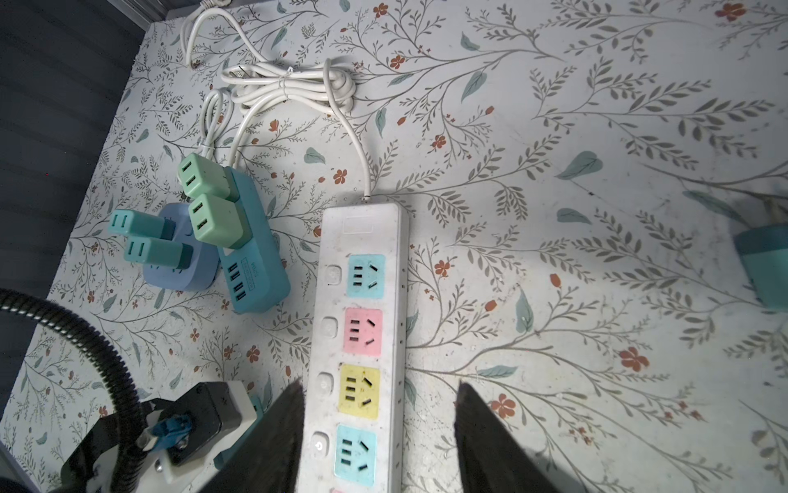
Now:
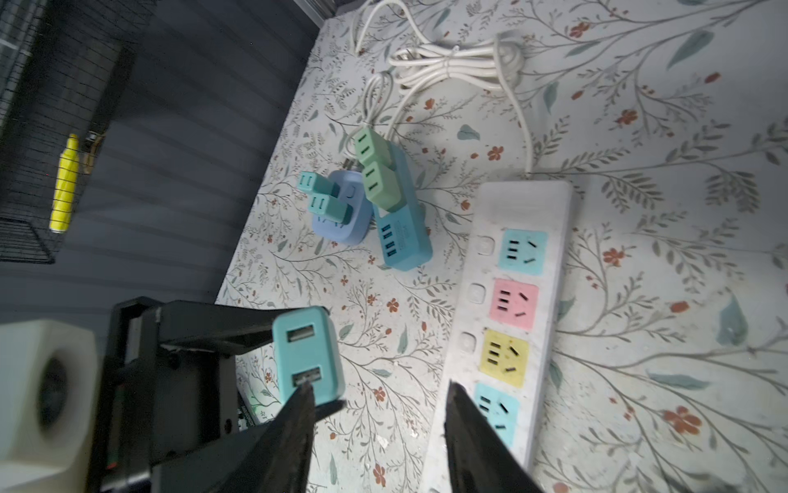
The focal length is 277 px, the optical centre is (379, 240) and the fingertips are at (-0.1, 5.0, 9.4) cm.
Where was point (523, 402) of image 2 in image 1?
[379, 434]
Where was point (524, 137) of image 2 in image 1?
[361, 160]
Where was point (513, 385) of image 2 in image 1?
[370, 419]
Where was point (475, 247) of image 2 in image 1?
[324, 278]
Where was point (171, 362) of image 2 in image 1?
out of view
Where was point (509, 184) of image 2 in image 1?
[348, 209]
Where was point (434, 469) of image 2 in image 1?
out of view
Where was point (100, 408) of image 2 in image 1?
out of view
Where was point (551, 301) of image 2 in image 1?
[394, 322]
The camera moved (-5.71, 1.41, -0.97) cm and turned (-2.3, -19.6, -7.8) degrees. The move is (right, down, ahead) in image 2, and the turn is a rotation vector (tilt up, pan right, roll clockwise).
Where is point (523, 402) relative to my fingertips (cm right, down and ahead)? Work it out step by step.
Same point in image 1: (379, 434)
Lens distortion: small
Corrected for the turn = (379, 434) rotated by (2.3, 19.6, 7.8) degrees = (449, 430)
Parallax in x = 449 - 523 = -74 px
Pixels from centre = 449 - 379 = 70 px
Depth = (focal length * move right - pixels from centre * move ahead) / parallax = (277 * (-5.71) - 70 * (-0.97)) / (-74) = (-1581.67 - (-67.9)) / (-74) = -1513.77 / (-74) = 20.5 cm
Right of the camera: about 10.7 cm
Down from the camera: about 11.4 cm
From the fingertips = (right, down, depth) - fingertips = (10.7, 11.4, 20.5) - (-0.1, 5.0, 9.4) = (10.8, 6.4, 11.1) cm
Between the fingers? no
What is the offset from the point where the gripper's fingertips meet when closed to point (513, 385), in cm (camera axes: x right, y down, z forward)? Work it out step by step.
Same point in image 1: (370, 419)
Lens distortion: small
Corrected for the turn = (370, 419) rotated by (2.3, 19.6, 7.8) degrees = (442, 413)
Parallax in x = 442 - 513 = -71 px
Pixels from centre = 442 - 379 = 63 px
Depth = (focal length * move right - pixels from centre * move ahead) / parallax = (277 * (-5.71) - 63 * (-0.97)) / (-71) = (-1581.67 - (-61.11)) / (-71) = -1520.56 / (-71) = 21.4 cm
Right of the camera: about 10.4 cm
Down from the camera: about 10.6 cm
From the fingertips = (right, down, depth) - fingertips = (10.4, 10.6, 21.4) - (-0.1, 5.0, 9.4) = (10.5, 5.6, 12.0) cm
Between the fingers? no
